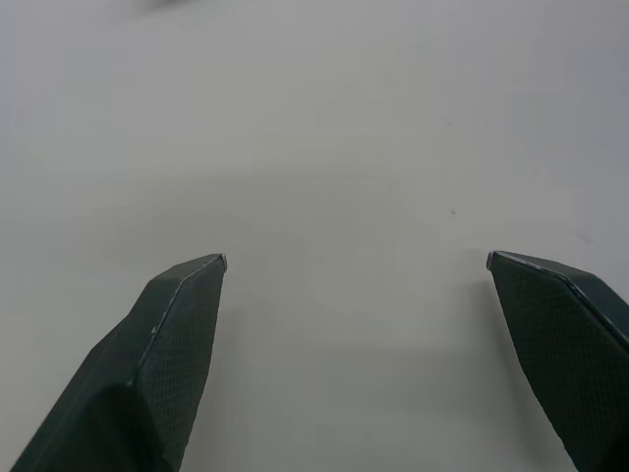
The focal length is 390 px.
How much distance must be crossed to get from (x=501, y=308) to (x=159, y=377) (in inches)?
3.29

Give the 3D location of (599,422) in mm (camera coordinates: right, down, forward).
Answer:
(47, 31, 64)

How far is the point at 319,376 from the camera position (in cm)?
9.5

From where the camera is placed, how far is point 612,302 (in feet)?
0.219

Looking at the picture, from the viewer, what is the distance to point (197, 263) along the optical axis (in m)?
0.090

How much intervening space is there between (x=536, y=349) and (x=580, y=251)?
0.138ft

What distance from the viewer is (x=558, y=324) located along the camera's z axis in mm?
73

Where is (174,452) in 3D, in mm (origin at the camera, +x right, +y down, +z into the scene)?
(-24, 37, 66)

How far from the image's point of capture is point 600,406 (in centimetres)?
6.3

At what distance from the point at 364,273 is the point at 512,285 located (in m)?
0.038

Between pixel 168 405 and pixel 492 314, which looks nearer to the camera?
pixel 168 405

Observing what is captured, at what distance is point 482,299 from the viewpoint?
0.335 ft

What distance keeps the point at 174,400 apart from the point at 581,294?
75mm

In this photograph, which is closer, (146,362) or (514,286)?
(146,362)

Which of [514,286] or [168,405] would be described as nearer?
[168,405]

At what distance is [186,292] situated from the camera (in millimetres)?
74

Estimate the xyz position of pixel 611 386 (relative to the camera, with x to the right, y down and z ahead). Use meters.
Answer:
(0.047, 0.024, 0.061)

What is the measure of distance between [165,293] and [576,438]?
78 mm

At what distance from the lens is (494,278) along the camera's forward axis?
9.5 centimetres

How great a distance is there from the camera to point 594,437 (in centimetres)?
6.5
